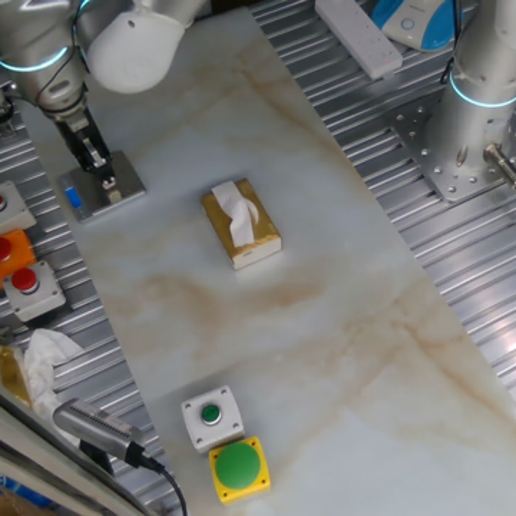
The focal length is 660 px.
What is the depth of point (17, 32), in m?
0.79
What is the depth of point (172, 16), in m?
0.74
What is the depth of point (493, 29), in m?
0.95
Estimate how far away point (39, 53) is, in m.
0.83
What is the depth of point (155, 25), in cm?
73.7
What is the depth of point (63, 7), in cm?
77.1
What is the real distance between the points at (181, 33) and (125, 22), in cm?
6.6
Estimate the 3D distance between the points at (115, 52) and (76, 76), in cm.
19.9
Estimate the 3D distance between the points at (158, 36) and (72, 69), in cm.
21.1
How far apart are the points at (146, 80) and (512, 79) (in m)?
0.57
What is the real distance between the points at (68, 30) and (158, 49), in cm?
12.6
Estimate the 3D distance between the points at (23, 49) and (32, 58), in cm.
1.8
